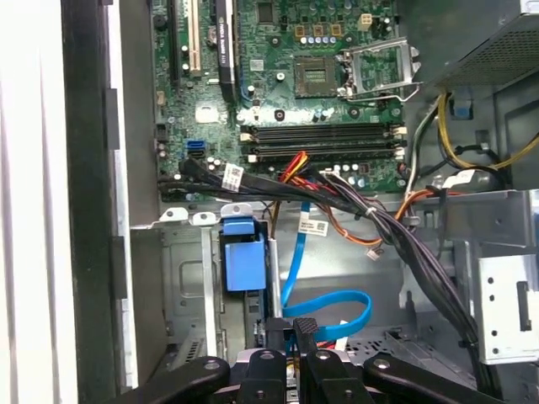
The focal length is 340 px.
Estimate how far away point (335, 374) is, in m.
0.100
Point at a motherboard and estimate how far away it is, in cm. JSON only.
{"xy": [264, 80], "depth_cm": 33.0}
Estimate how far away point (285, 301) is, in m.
0.261
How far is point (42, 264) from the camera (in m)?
0.329
